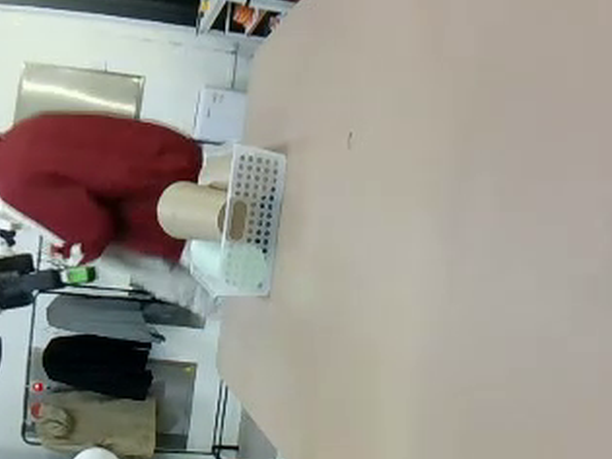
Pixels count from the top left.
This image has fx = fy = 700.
[INFO] estimated depth of pixel (307, 185): 0.8 m
[INFO] est. distance pixel (307, 185) to pixel (61, 16): 3.8 m
[INFO] distance camera to pixel (177, 349): 4.2 m
[INFO] depth of pixel (564, 434): 0.3 m
[INFO] pixel (88, 421) depth (from camera): 3.9 m
[INFO] range to pixel (61, 16): 4.1 m
[INFO] viewer distance to pixel (63, 339): 4.0 m
[INFO] distance pixel (564, 434) to pixel (63, 339): 4.0 m
